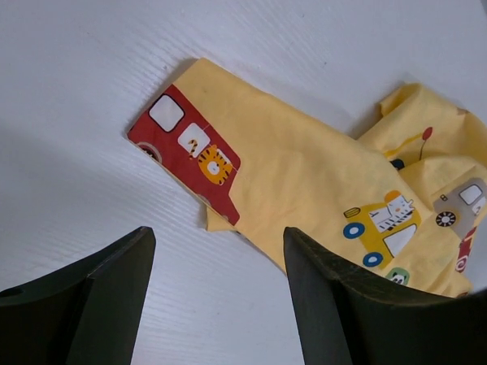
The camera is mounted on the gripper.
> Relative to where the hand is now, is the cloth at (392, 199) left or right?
right
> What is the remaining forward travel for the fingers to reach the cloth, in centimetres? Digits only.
7.3
